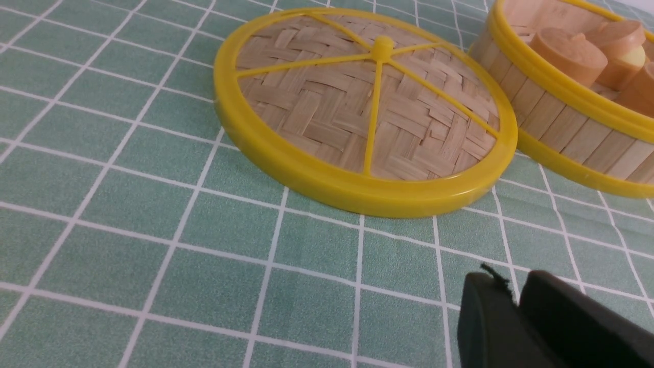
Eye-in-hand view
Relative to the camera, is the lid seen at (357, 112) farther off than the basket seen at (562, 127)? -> nope
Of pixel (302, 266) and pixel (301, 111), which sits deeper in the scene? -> pixel (301, 111)
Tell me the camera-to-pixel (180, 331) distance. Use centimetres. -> approx. 19.6 centimeters
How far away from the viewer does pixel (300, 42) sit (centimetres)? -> approx. 32.4 centimeters
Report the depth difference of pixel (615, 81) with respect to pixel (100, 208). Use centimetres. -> approx. 19.9 centimeters
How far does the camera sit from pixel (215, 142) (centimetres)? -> approx. 27.8 centimeters
